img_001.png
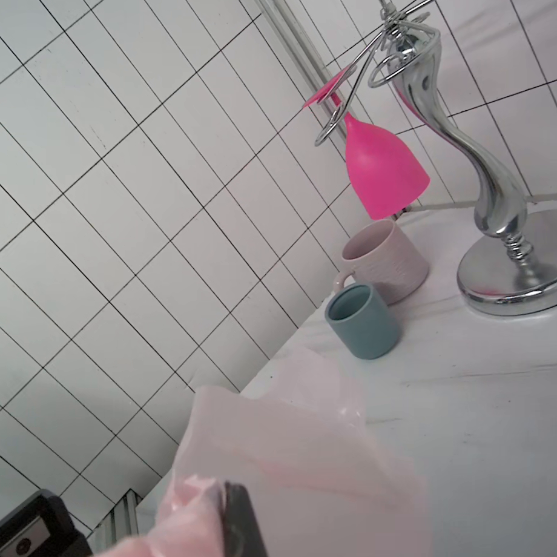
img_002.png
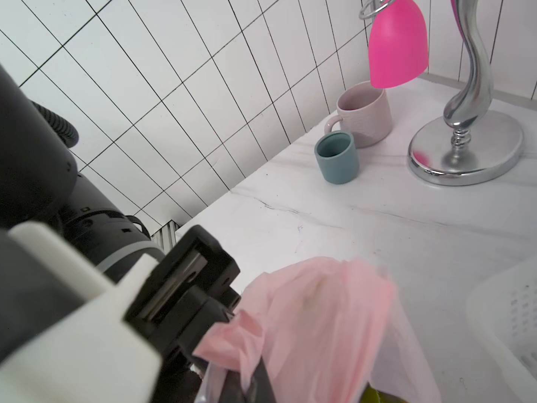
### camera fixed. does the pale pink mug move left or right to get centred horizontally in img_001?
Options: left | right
left

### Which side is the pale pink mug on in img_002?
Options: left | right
right

